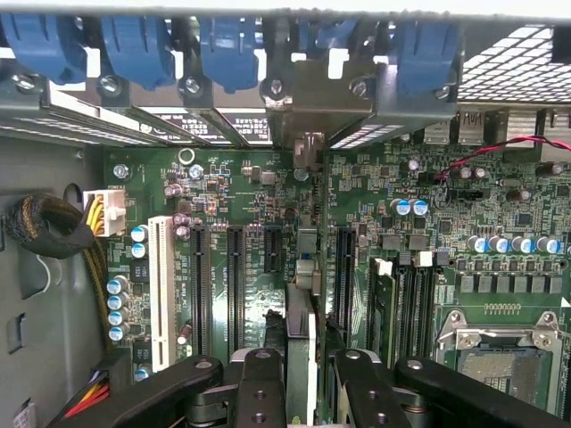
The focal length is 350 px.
Tell me the distance from the viewpoint to the spot at pixel x=41, y=62. [inches] Roughly is fine. Say it as you would aloud.
three inches
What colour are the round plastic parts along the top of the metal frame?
Blue
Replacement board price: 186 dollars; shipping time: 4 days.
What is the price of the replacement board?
The replacement board costs 186 dollars.
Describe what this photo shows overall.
The photo looks into an open metal computer case with a green circuit board full of slots, capacitors and small chips. A black gripper reaches in from the bottom edge, near an upright card-like part in the middle. Bundled wires run along the left side, and blue round parts line the metal frame at the top.
